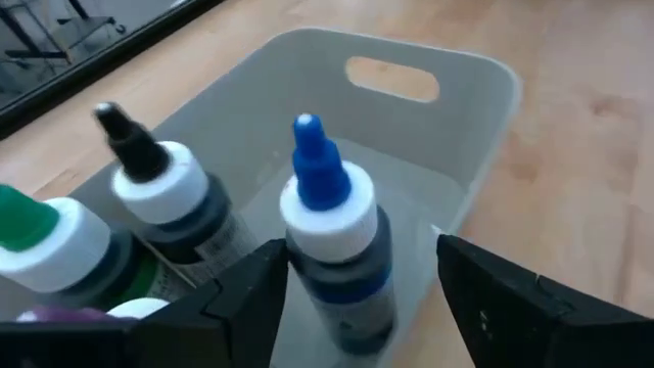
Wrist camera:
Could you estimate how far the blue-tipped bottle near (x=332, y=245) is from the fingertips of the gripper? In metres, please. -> 0.027m
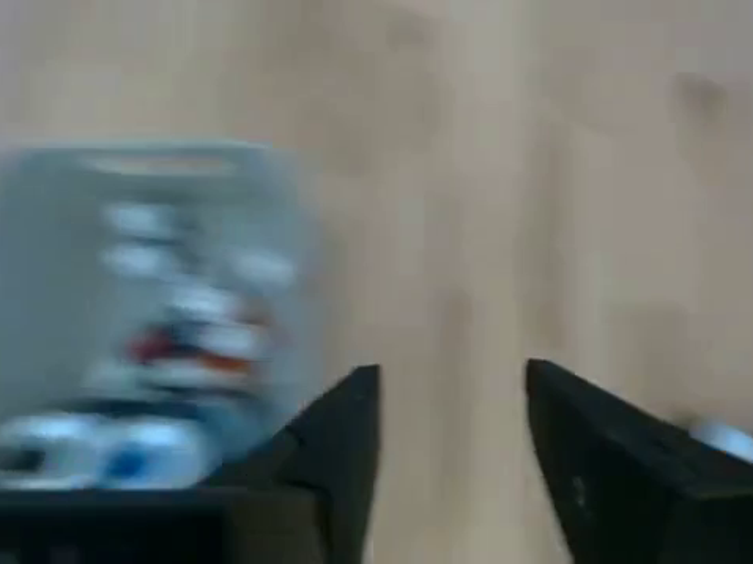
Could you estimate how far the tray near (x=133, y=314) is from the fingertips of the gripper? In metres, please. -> 0.244m
